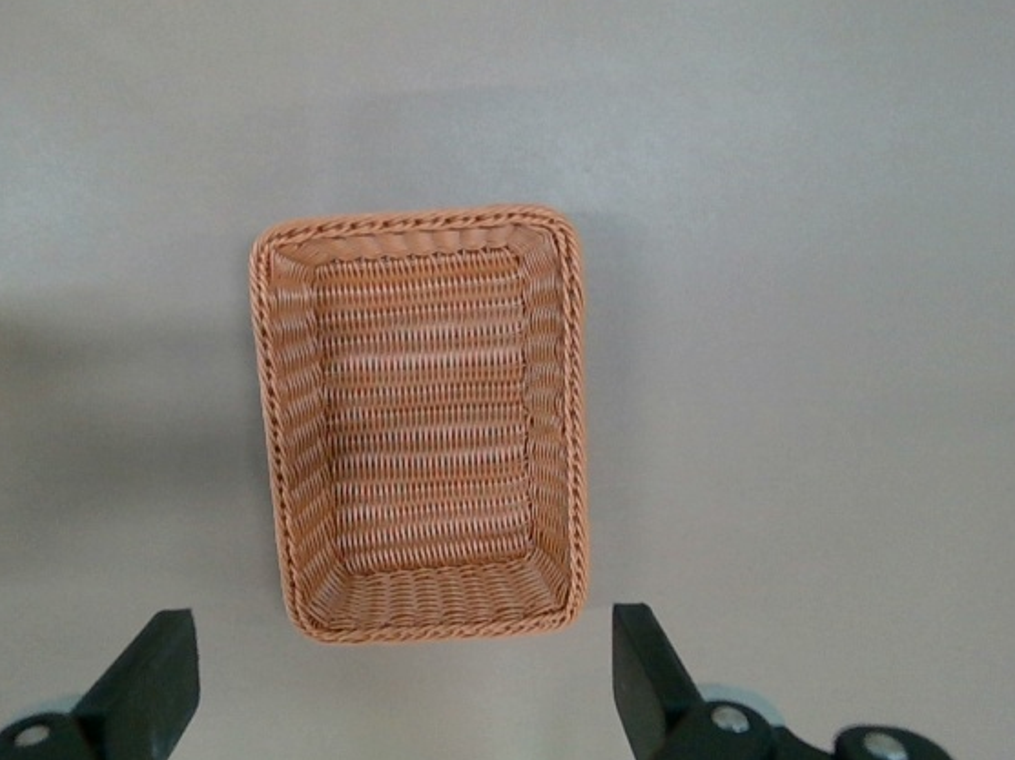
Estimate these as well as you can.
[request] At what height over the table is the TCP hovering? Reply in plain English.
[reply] I'd estimate 42.8cm.
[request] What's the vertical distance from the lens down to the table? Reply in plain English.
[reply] It's 57.9cm up.
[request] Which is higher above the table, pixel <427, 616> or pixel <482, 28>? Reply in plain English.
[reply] It's pixel <427, 616>.
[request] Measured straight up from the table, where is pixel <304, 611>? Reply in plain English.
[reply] Its height is 5.1cm.
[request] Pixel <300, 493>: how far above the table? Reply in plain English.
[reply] Its height is 4.1cm.
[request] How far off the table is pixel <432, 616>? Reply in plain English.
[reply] Its height is 3.9cm.
